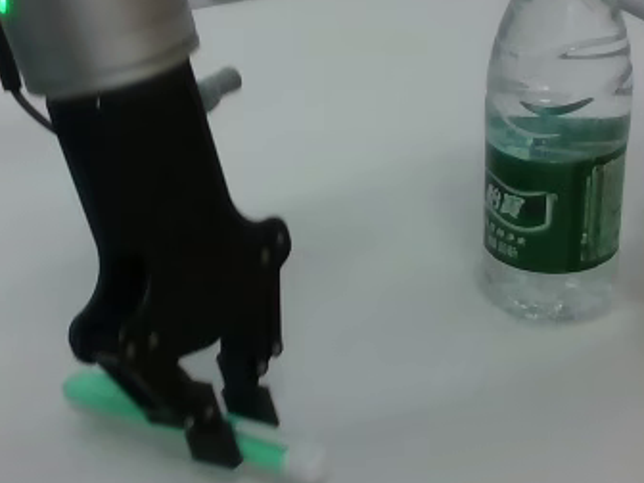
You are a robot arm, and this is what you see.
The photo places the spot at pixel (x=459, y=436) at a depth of 45.2 cm.
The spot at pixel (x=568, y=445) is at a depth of 44.4 cm.
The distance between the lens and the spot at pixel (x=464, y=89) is 75.2 cm.
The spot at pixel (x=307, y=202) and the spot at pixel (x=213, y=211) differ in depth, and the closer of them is the spot at pixel (x=213, y=211).
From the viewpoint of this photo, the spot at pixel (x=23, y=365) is 51.1 cm away.
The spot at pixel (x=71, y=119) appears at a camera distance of 34.3 cm.
